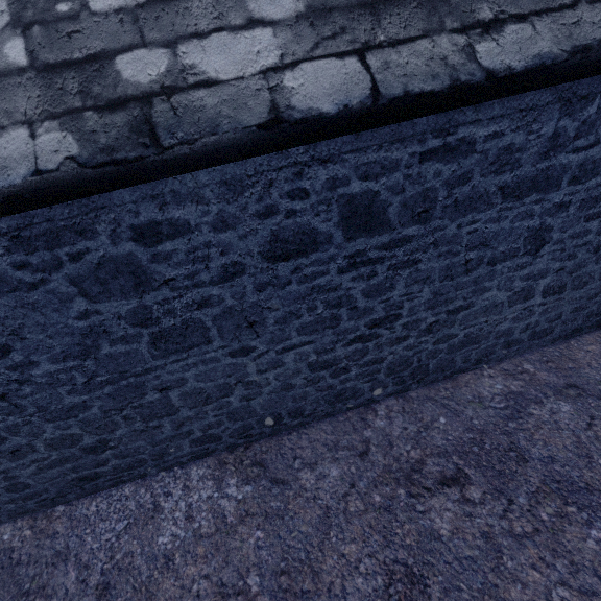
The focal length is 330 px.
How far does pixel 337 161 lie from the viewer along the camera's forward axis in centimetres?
215

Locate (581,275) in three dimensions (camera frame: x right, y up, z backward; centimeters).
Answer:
(282, 25, -322)

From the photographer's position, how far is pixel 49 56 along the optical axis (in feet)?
6.23

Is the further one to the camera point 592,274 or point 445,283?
point 592,274

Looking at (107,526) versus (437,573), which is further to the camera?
(107,526)

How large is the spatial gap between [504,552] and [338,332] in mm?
2006

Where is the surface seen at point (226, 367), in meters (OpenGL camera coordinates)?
(-0.63, -0.58, -2.91)

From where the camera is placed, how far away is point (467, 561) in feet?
7.88

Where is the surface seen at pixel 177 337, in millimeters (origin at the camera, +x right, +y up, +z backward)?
(-947, -286, -2644)

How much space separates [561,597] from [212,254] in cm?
325

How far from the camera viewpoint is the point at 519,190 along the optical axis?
254 centimetres

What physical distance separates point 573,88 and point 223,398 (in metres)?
3.63

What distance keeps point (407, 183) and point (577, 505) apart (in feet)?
9.16

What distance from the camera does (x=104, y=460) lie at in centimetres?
323

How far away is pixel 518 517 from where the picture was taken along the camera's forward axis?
254cm

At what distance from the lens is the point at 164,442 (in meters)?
3.27

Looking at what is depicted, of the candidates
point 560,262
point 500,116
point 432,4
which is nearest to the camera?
point 432,4

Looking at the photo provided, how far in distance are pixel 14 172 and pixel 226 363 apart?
1844mm

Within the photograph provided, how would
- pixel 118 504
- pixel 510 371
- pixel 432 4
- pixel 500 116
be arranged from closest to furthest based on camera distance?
pixel 432 4 → pixel 500 116 → pixel 118 504 → pixel 510 371

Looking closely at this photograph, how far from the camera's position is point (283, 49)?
1.91m

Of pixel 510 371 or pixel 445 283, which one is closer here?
pixel 445 283

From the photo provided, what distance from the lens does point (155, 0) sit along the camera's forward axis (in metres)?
1.99

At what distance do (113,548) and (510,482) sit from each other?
3446 millimetres
